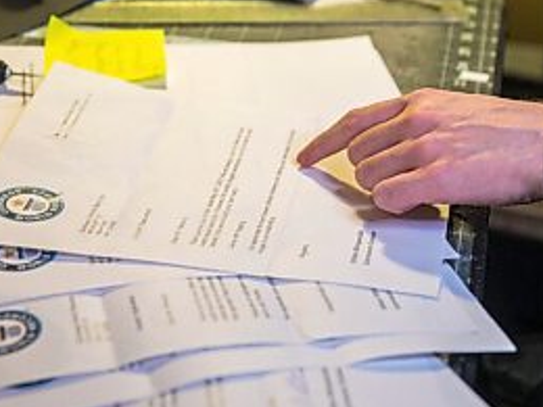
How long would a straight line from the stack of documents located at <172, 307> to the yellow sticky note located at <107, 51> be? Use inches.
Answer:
The distance of the stack of documents located at <172, 307> from the yellow sticky note located at <107, 51> is about 11.2 inches.
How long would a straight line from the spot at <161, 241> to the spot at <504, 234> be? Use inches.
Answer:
The distance of the spot at <161, 241> from the spot at <504, 234> is about 23.7 inches.
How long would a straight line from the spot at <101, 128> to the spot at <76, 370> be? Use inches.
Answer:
The distance of the spot at <101, 128> from the spot at <76, 370> is about 8.7 inches.
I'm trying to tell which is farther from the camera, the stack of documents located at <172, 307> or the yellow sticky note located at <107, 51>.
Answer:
Given the stack of documents located at <172, 307> and the yellow sticky note located at <107, 51>, the farther one from the lens is the yellow sticky note.
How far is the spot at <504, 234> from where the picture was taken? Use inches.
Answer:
Looking through the camera, the spot at <504, 234> is about 60.2 inches away.
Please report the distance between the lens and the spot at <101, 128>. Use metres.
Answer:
The spot at <101, 128> is at a depth of 1.080 metres.
